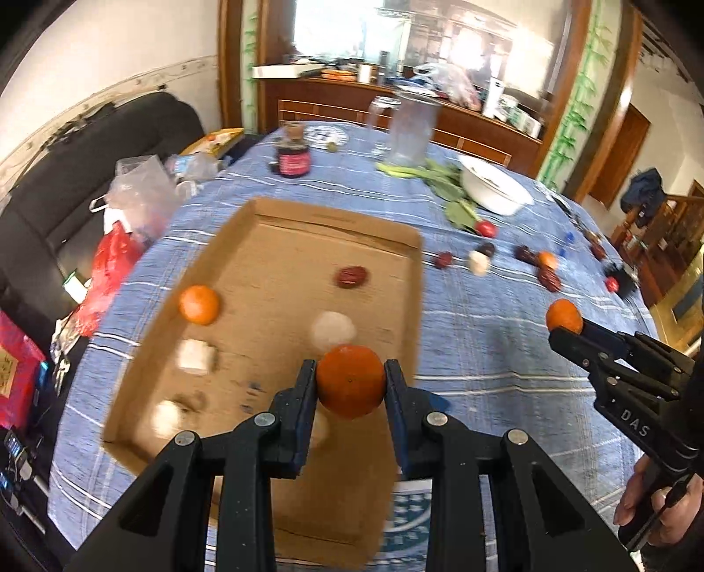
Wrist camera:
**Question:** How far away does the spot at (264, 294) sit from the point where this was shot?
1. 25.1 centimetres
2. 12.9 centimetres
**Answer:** 1

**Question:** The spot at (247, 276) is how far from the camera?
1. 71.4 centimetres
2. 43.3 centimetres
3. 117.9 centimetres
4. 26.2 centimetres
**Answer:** 4

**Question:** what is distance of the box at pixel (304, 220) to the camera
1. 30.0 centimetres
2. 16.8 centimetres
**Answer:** 1

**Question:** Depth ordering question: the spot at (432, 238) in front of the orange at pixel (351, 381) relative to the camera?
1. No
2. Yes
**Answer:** 1

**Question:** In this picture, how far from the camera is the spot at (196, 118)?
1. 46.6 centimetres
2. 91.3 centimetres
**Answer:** 2

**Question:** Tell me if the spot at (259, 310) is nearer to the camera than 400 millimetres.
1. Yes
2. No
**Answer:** 1

